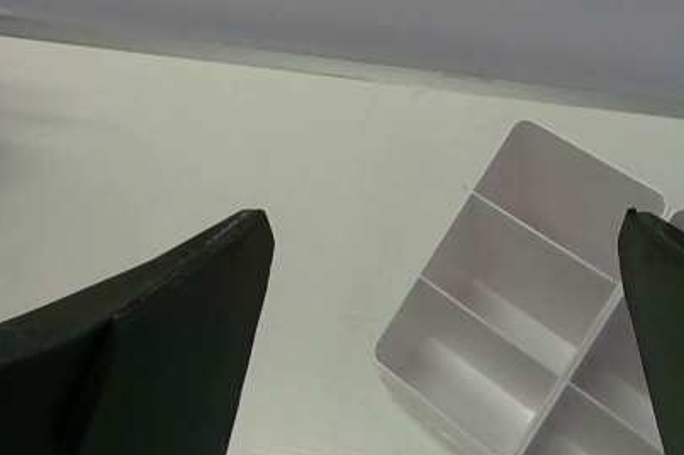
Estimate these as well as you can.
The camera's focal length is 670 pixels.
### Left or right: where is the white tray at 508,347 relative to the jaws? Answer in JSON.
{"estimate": "right"}

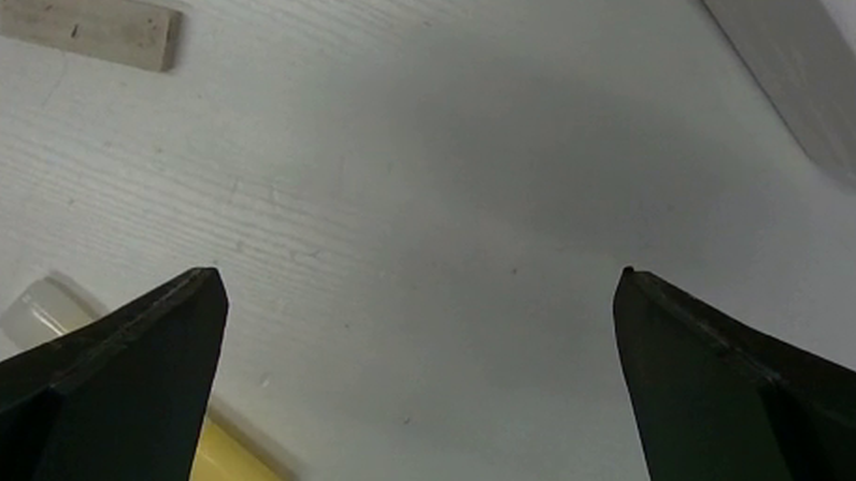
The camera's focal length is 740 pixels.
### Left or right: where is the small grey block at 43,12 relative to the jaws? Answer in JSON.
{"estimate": "left"}

